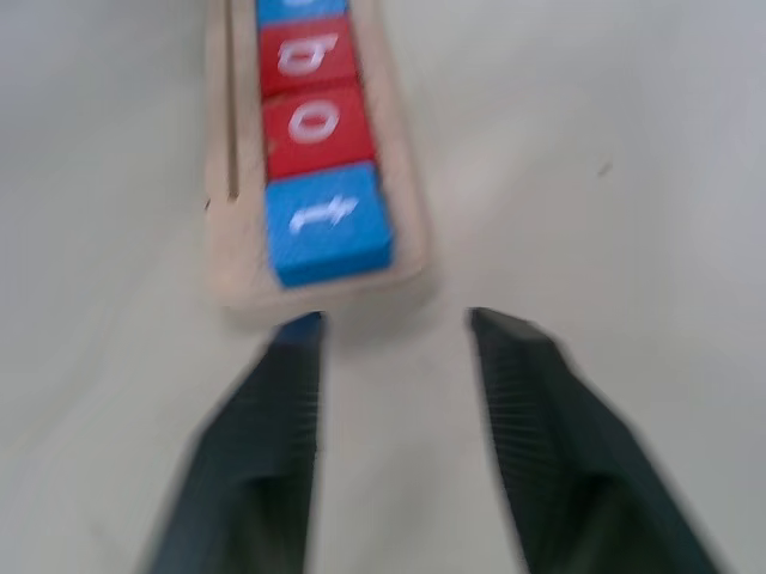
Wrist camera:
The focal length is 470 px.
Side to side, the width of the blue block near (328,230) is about 3.2 cm.
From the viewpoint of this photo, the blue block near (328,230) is 12.6 cm away.
